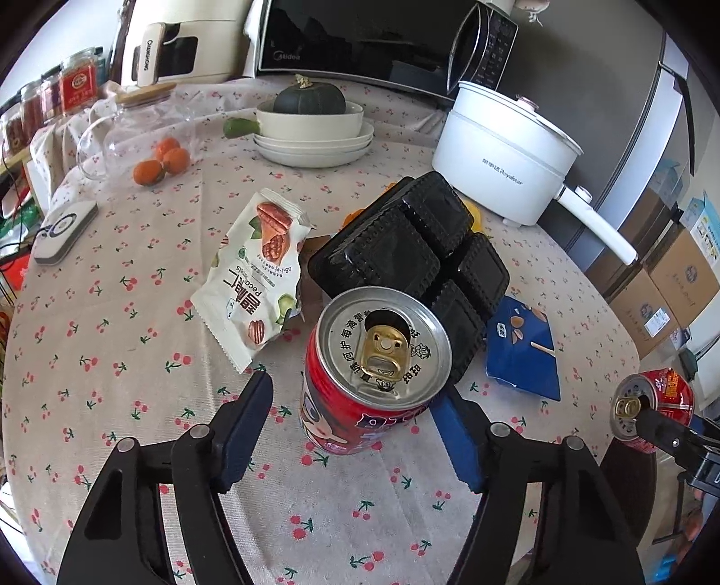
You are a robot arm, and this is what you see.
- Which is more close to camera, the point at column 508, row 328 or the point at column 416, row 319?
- the point at column 416, row 319
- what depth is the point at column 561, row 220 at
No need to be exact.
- 478 mm
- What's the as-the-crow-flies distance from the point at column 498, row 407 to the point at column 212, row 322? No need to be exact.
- 210 mm
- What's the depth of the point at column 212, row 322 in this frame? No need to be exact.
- 172 mm
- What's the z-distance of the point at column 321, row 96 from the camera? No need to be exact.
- 289 mm
